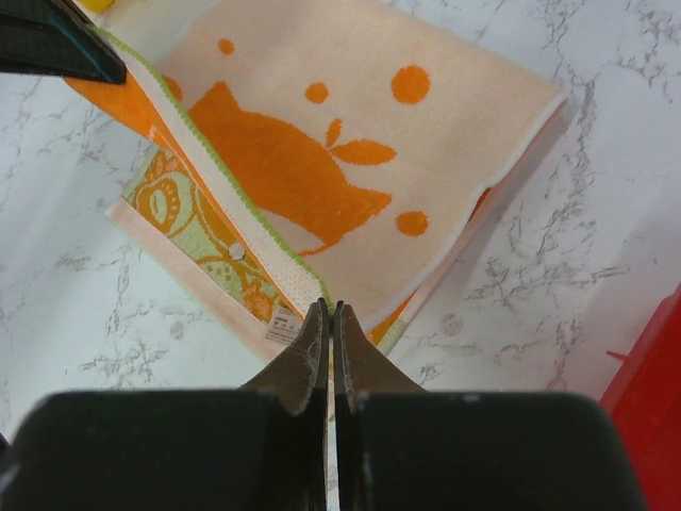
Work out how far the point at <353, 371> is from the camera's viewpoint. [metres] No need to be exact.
around 0.09 m
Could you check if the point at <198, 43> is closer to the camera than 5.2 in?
no
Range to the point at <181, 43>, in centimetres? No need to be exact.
around 29 cm
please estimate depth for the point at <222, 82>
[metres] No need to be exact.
around 0.29 m
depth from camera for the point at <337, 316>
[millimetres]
around 129 mm
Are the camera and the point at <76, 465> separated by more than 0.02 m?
yes
